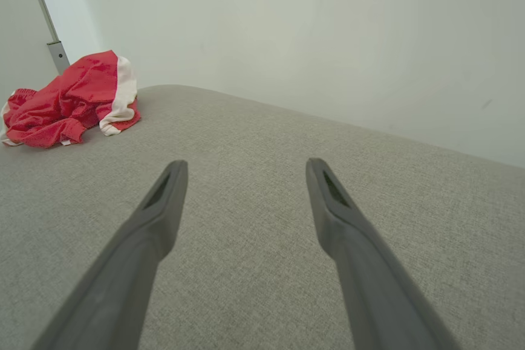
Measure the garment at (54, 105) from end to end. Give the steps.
Actual size ≈ 17.5 cm
Edge pixels: (2, 118), (136, 86)
Size in the image = √((136 - 2)² + (118 - 86)²) = 138 px
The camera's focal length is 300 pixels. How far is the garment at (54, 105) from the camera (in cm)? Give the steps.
Depth = focal length × actual size / size in the image = 300 × 17.5 / 138 = 38.0 cm
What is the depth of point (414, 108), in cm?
47.4
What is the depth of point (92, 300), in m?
0.06
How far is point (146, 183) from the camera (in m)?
0.27
